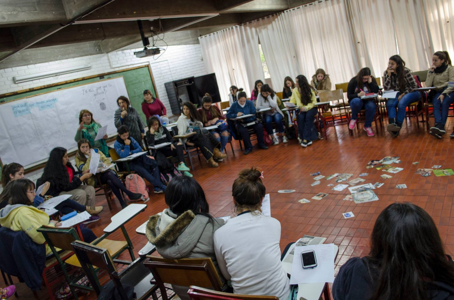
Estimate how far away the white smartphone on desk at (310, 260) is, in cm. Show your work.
Edges: (309, 250), (309, 268)
True size ≈ 10.3 cm
Size in the image = 268 - 250 = 18 px
Focal length ≈ 340 px
Depth = focal length * true size / size in the image = 340 * 10.3 / 18 = 194.6 cm
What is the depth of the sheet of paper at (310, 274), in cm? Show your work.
Edges: (292, 264), (334, 264)
True size ≈ 23.2 cm
Size in the image = 334 - 292 = 42 px
Depth = focal length * true size / size in the image = 340 * 23.2 / 42 = 187.8 cm
